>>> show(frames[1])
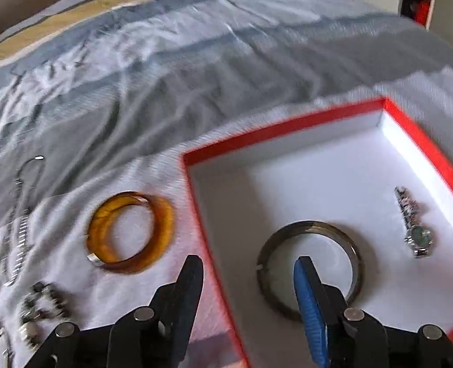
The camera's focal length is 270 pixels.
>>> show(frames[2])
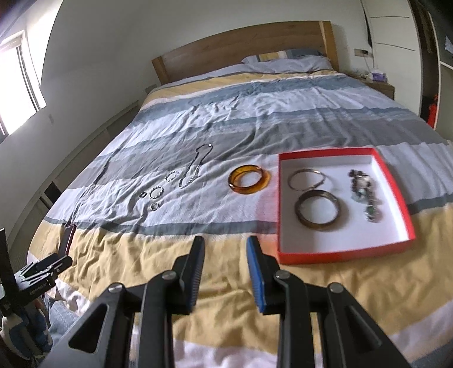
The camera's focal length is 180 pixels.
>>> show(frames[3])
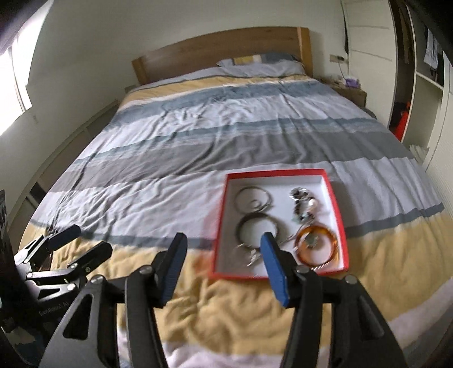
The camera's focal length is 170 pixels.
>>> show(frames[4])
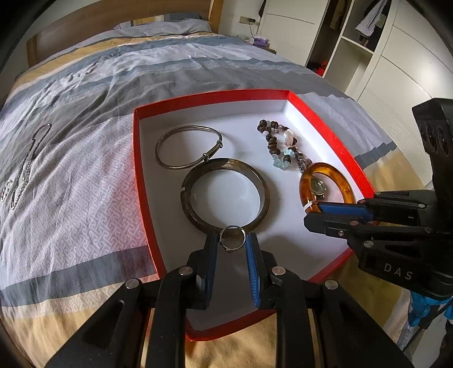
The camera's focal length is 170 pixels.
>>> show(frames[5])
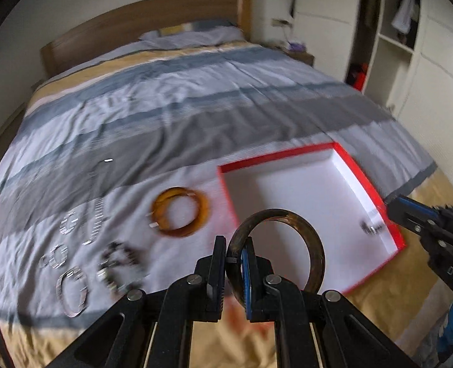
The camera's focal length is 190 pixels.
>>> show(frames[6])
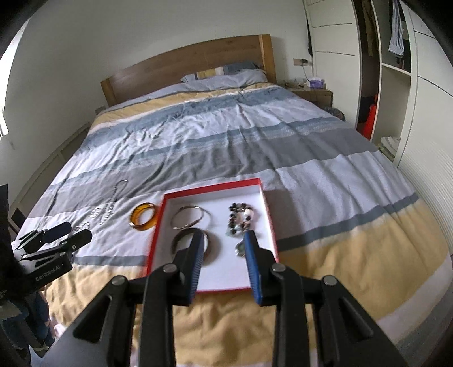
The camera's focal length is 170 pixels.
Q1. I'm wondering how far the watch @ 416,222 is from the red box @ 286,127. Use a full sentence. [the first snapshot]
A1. The straight-line distance between the red box @ 286,127 and the watch @ 416,222 is 5.4 in.

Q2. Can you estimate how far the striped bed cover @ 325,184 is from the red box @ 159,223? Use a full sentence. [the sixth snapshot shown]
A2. The segment joining the red box @ 159,223 and the striped bed cover @ 325,184 has a length of 14.0 in.

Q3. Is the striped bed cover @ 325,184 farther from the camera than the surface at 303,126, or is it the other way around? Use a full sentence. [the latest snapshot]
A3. Ranking the striped bed cover @ 325,184 and the surface at 303,126 by depth, the farther comes out as the surface at 303,126.

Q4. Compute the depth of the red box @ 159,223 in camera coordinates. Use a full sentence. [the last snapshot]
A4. In camera coordinates, the red box @ 159,223 has a depth of 12.5 in.

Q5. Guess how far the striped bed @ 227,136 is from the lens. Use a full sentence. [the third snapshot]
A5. Seen from the camera, the striped bed @ 227,136 lies at a depth of 21.3 in.

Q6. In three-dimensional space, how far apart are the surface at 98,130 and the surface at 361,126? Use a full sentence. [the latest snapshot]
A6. Between the surface at 98,130 and the surface at 361,126, the distance is 90.9 in.

